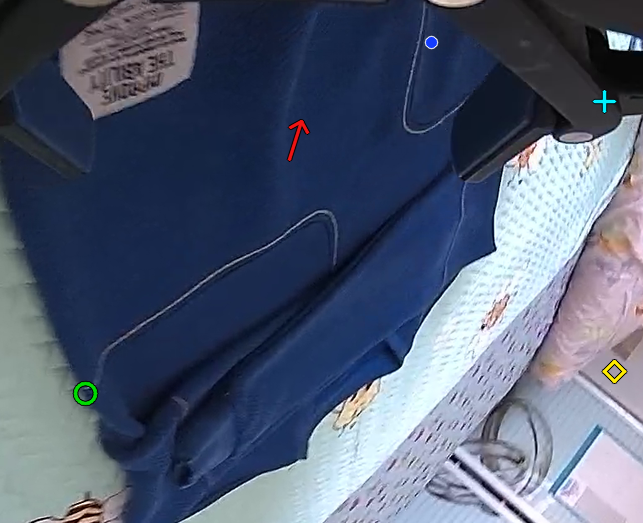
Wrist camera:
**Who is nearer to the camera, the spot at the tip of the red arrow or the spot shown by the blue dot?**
the spot at the tip of the red arrow

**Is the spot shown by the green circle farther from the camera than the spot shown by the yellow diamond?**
no

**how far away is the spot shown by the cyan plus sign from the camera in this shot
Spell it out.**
eight centimetres

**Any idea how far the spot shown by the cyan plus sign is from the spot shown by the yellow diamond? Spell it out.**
two hundred eighty-five centimetres

